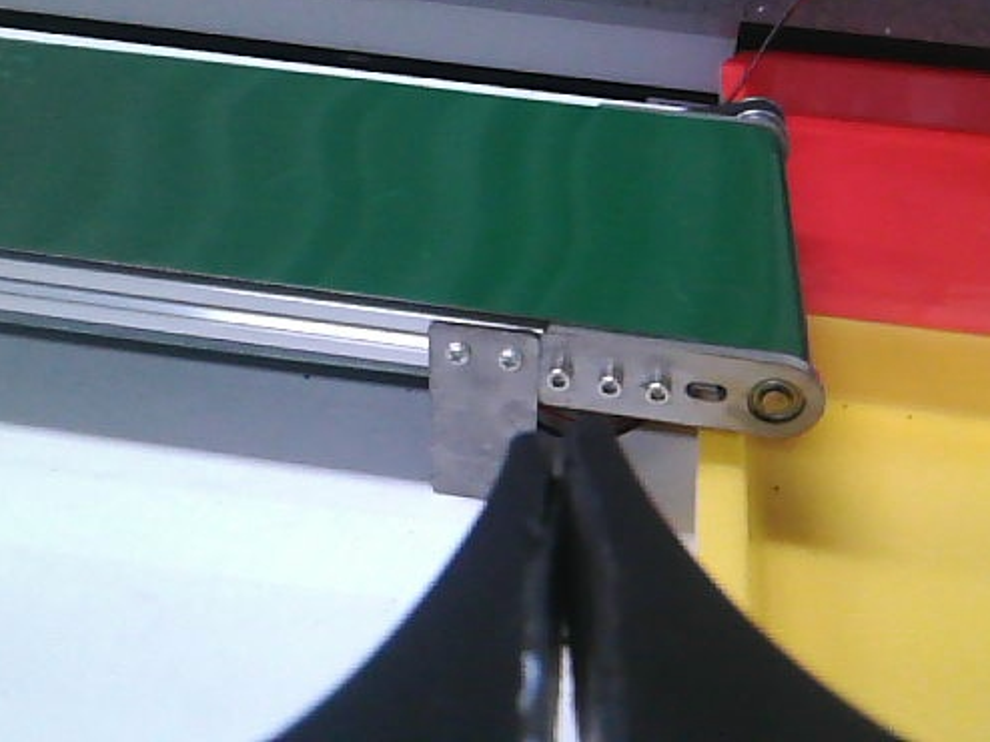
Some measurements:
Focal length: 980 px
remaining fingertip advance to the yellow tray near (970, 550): 6 inches
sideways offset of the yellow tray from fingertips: Right 5 inches
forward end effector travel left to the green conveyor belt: 9 inches
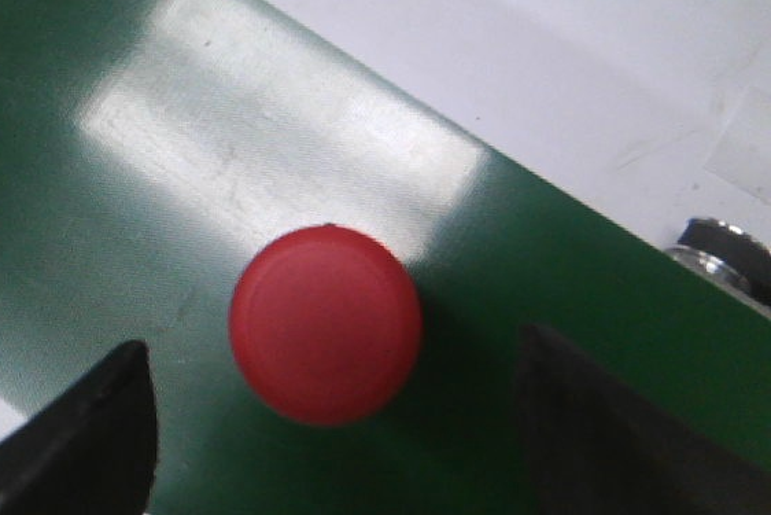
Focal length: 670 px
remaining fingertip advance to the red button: 1 inch
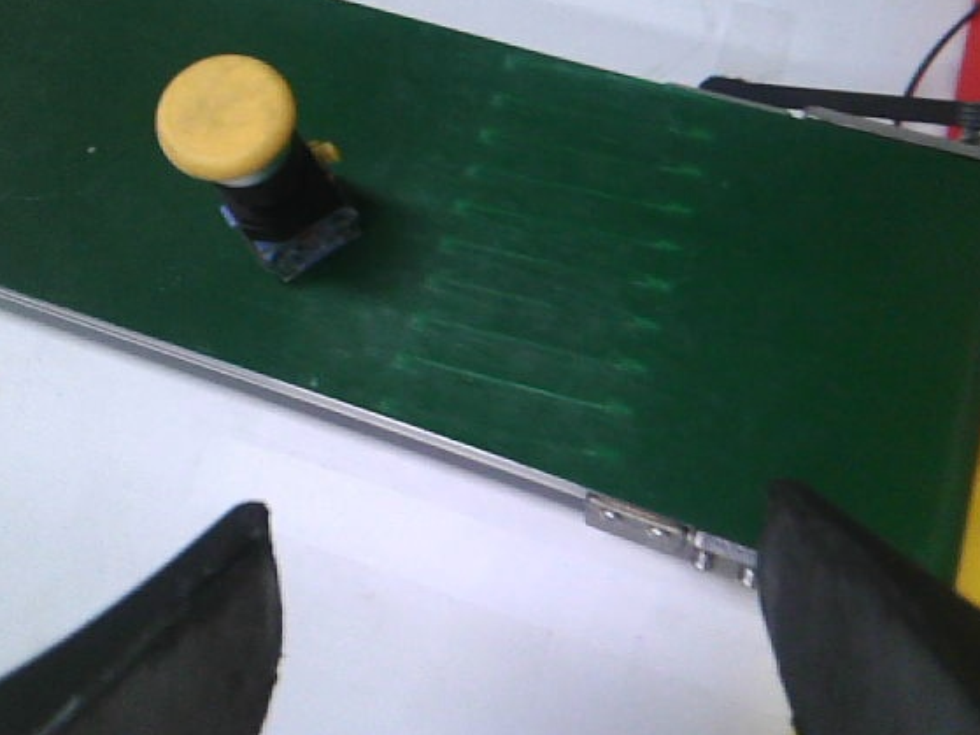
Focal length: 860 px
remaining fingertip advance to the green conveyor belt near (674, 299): 7 inches
